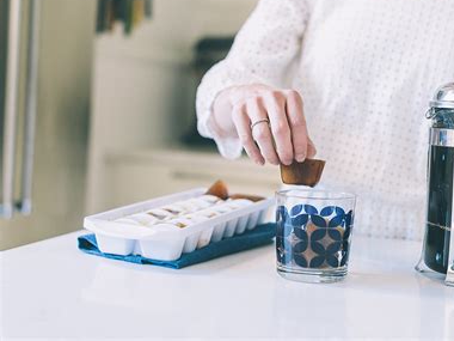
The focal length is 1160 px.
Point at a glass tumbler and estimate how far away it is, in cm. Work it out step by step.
Location: (313, 235)
Edge pixels: (311, 281), (316, 190)
Span in pixels = sqrt((316 - 311)^2 + (281 - 190)^2) = 91 px
True span ≈ 9.7 cm
Distance from the camera = focal length * true span / span in pixels = 1160 * 9.7 / 91 = 123.6 cm
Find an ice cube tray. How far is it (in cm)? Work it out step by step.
Location: (170, 236)
Edge pixels: (96, 236), (263, 217)
Span in pixels = sqrt((263 - 96)^2 + (236 - 217)^2) = 168 px
True span ≈ 18.6 cm
Distance from the camera = focal length * true span / span in pixels = 1160 * 18.6 / 168 = 128.4 cm
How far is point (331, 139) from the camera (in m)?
1.672
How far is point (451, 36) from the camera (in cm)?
163.3
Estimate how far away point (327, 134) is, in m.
1.674
